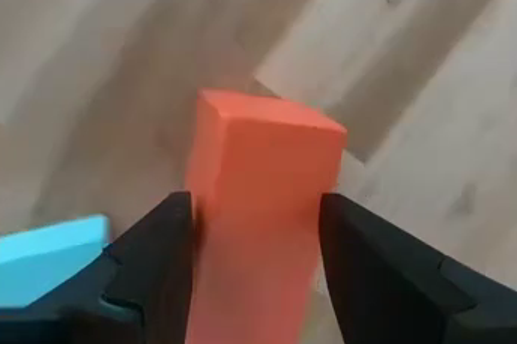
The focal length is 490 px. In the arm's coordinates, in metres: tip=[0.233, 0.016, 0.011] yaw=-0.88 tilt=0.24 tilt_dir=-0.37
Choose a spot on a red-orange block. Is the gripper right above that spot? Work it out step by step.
Red-orange block: at (257, 220)
Going straight down, the gripper lands at: (269, 218)
Offset right in the image ~ -0.003 m
Offset up in the image ~ 0.001 m
Image right, in the arm's axes = (cos(yaw), sin(yaw)) = (cos(-0.88), sin(-0.88)) = (0.637, -0.771)
Image up, in the arm's axes = (-sin(yaw), cos(yaw)) = (0.771, 0.637)
Move = offset right * image right + offset up * image up = -0.003 * (0.637, -0.771) + 0.001 * (0.771, 0.637) = (-0.001, 0.003) m
Goal = tip + move = (0.233, 0.016) + (-0.001, 0.003) = (0.232, 0.019) m
Length of the move = sqrt((-0.001)**2 + 0.003**2) = 0.003 m
Lined up (within 0.02 m)? 0.003 < 0.02, so yes
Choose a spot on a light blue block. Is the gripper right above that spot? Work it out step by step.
Light blue block: at (45, 257)
Going straight down, the gripper lands at: (269, 218)
Offset right in the image ~ -0.051 m
Offset up in the image ~ -0.012 m
Image right, in the arm's axes = (cos(yaw), sin(yaw)) = (cos(-0.88), sin(-0.88)) = (0.637, -0.771)
Image up, in the arm's axes = (-sin(yaw), cos(yaw)) = (0.771, 0.637)
Move = offset right * image right + offset up * image up = -0.051 * (0.637, -0.771) + (-0.012) * (0.771, 0.637) = (-0.042, 0.032) m
Goal = tip + move = (0.233, 0.016) + (-0.042, 0.032) = (0.191, 0.048) m
Length of the move = sqrt((-0.042)**2 + 0.032**2) = 0.053 m
Lined up (within 0.02 m)? 0.053 >= 0.02, so no
